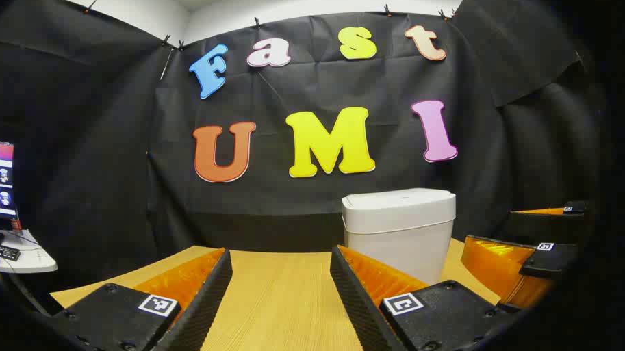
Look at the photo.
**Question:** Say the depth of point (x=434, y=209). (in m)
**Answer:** roughly 0.285 m

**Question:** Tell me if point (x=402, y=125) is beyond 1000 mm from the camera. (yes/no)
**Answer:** no

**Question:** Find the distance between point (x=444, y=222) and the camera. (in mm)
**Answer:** roughly 284 mm

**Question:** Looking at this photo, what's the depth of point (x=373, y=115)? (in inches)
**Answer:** roughly 31.9 in

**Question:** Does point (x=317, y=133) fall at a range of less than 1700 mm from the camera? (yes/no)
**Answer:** yes

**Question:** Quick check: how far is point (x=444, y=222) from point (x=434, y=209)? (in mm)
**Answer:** roughly 33 mm

